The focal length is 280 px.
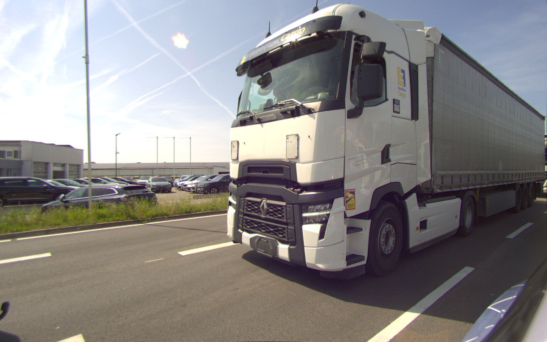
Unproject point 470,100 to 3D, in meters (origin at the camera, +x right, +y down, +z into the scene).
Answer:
(4.45, -1.44, 6.28)

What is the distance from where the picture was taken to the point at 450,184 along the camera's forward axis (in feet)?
18.3

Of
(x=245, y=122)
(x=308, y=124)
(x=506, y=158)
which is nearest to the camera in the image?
(x=308, y=124)

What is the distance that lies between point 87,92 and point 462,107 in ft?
32.9

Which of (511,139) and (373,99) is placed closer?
(373,99)

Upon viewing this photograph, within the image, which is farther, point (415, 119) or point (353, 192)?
point (415, 119)

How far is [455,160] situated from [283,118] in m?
4.04

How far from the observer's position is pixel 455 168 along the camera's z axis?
5823mm

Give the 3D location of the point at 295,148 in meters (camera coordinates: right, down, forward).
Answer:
(0.33, -0.24, 3.63)

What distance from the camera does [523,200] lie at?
1021 centimetres

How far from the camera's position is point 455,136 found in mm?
5674

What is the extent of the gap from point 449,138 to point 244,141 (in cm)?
405

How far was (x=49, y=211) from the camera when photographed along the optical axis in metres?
7.41

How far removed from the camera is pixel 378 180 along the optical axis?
3.84 meters

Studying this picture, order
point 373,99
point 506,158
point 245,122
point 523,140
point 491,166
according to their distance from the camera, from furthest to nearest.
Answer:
1. point 523,140
2. point 506,158
3. point 491,166
4. point 245,122
5. point 373,99

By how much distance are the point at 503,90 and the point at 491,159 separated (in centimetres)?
231

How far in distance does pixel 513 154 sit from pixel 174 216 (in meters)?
10.9

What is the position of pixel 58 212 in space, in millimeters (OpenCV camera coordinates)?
(-5529, 1134, 7409)

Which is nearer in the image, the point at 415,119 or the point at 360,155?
the point at 360,155

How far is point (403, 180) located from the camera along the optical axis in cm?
431

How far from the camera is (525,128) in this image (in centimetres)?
1022

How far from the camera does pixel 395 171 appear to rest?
4.12m

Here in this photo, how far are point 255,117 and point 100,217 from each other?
584cm
